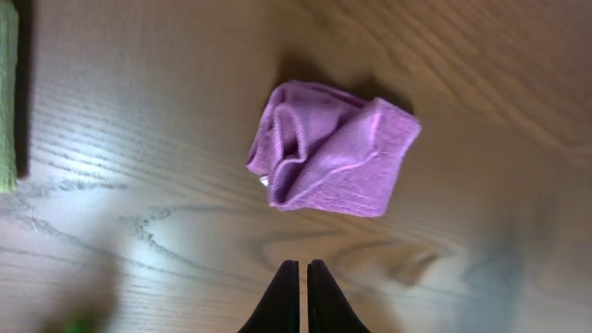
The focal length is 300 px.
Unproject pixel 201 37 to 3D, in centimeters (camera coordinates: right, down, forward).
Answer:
(-7.5, -10.0, 23.1)

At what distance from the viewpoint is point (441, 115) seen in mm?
329

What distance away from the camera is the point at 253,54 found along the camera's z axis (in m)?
0.247

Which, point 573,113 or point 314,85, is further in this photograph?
point 573,113

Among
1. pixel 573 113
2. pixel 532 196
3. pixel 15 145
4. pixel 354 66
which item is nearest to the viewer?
pixel 15 145

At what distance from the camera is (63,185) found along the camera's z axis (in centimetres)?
23.4

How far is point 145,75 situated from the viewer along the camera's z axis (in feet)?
0.745

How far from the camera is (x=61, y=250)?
249 millimetres

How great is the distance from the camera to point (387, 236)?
364 millimetres

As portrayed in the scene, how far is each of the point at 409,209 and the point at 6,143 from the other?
37.2cm

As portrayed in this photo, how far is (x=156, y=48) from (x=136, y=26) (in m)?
0.019

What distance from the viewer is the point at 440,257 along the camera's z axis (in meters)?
0.409

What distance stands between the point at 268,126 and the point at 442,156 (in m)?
0.216

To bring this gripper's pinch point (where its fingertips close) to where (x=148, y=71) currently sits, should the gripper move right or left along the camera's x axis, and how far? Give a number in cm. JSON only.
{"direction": "left", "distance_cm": 11.3}

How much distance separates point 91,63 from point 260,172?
14.9 centimetres

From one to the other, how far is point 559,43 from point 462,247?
0.908 feet

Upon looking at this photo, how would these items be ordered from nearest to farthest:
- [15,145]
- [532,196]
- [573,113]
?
[15,145]
[573,113]
[532,196]

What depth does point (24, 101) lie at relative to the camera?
20.9cm

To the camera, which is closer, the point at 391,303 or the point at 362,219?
the point at 362,219

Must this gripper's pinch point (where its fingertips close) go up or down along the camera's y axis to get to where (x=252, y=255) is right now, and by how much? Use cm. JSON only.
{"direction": "down", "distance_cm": 5.8}

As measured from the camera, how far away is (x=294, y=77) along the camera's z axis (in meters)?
0.264

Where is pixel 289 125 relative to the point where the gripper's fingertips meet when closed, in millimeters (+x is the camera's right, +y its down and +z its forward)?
(-6, -65, 132)

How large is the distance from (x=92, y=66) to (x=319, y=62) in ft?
0.580

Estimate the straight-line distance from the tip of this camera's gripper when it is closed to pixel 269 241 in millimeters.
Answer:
224

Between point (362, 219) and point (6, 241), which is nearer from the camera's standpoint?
point (6, 241)

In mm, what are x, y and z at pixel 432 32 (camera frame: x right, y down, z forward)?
(131, -131, 292)

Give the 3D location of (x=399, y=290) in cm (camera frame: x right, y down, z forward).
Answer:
(13.6, 16.8, 40.6)
